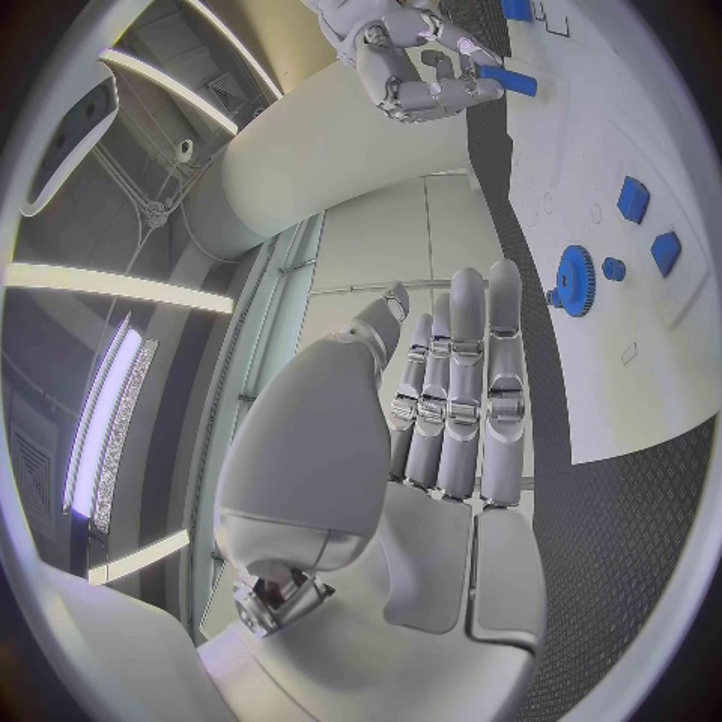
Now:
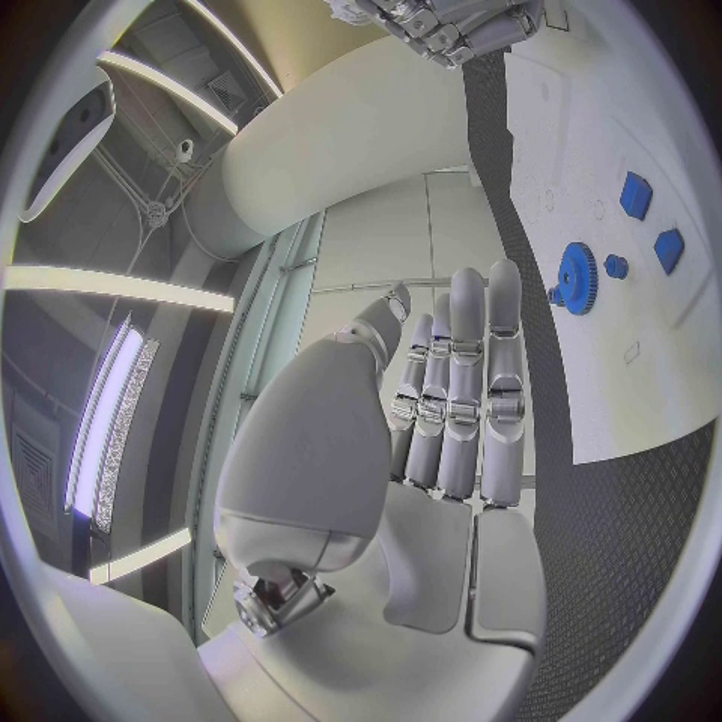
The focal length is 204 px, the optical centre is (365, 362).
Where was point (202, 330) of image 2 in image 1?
[200, 330]
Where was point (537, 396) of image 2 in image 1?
[536, 397]
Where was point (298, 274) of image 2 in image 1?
[297, 275]
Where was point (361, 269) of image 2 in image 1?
[360, 271]
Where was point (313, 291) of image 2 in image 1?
[312, 292]
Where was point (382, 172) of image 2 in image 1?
[382, 174]
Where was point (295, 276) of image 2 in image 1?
[294, 277]
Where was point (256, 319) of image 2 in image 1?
[255, 320]
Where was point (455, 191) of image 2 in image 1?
[453, 194]
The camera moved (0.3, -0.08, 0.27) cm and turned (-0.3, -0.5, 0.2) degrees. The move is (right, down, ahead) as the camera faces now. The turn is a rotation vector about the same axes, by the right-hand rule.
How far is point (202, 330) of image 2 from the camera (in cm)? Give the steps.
Same point in image 1: (200, 330)
Lens distortion: too large to triangulate
Depth ≈ 142.9 cm
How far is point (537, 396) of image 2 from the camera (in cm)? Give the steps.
Same point in image 1: (536, 397)
Lens distortion: too large to triangulate
Depth ≈ 28.2 cm
